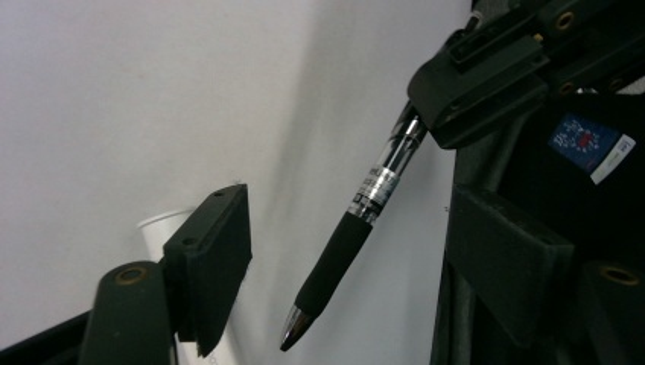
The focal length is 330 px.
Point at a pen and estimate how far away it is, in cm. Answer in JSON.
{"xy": [352, 231], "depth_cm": 11.8}
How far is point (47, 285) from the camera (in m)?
0.150
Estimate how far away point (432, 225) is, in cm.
19.1
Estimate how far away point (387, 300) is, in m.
0.178
